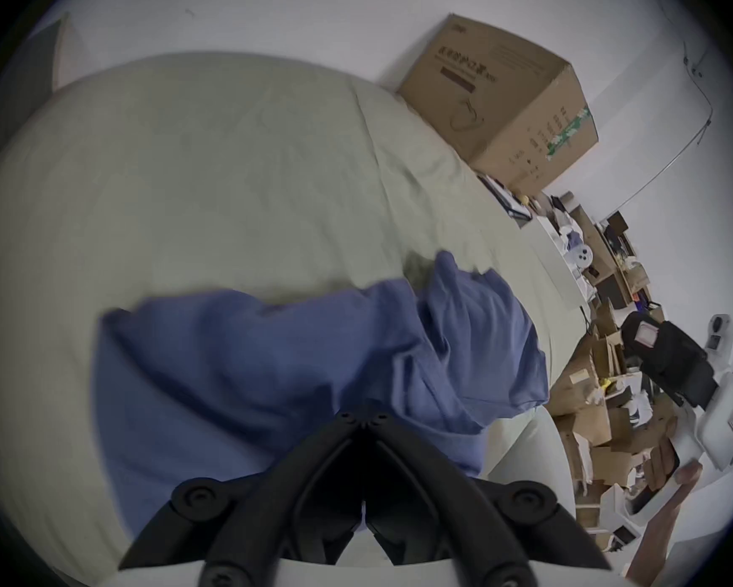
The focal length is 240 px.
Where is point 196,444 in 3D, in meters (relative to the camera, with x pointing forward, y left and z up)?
(0.097, 0.099, -0.087)

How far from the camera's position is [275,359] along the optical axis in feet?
0.40

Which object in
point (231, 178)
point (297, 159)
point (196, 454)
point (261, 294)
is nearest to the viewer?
point (196, 454)

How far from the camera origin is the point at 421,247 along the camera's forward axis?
283mm

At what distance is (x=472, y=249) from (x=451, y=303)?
191 mm

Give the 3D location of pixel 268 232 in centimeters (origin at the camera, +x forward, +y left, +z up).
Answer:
(19.4, 8.5, 5.4)

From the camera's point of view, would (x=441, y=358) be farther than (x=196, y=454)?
Yes

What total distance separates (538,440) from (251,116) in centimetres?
62.4

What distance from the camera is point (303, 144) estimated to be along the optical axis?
28.3 cm

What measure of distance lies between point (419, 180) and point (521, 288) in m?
0.27

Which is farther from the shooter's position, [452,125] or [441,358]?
[452,125]

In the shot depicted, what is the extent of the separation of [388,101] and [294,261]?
2.526ft

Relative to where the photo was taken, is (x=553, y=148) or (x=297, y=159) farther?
(x=553, y=148)

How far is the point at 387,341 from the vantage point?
0.15 m

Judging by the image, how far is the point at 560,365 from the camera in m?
0.35

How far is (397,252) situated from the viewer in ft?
0.84

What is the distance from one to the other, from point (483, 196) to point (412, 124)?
30.4 centimetres

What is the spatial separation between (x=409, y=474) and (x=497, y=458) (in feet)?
0.73

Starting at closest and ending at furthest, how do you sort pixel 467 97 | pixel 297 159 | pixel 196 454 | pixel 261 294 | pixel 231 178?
pixel 196 454, pixel 261 294, pixel 231 178, pixel 297 159, pixel 467 97

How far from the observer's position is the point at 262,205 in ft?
0.67

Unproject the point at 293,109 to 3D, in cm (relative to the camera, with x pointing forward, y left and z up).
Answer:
(32.8, 12.8, 32.3)

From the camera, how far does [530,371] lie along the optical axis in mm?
221

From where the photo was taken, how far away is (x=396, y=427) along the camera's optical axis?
0.08 metres
